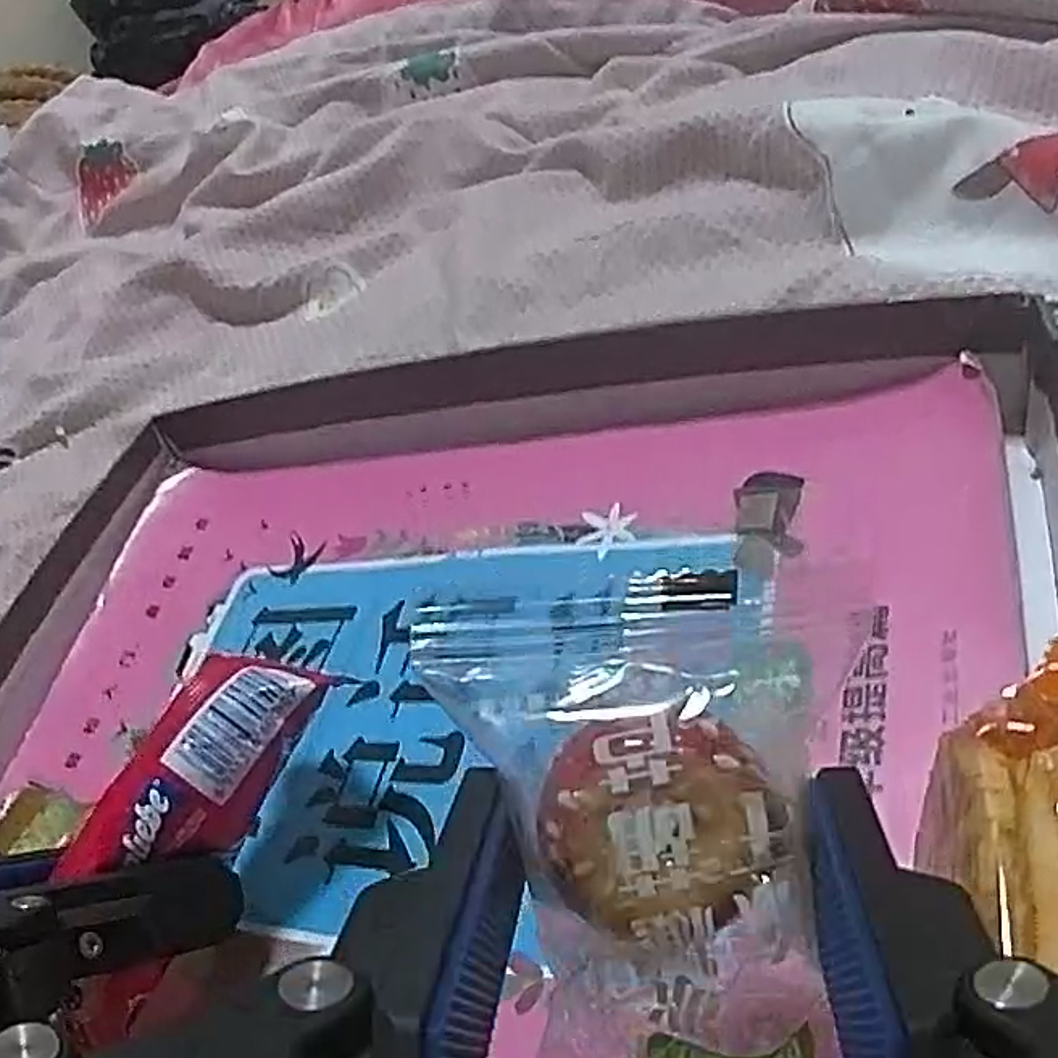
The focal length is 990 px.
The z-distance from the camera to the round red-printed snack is 4 in.
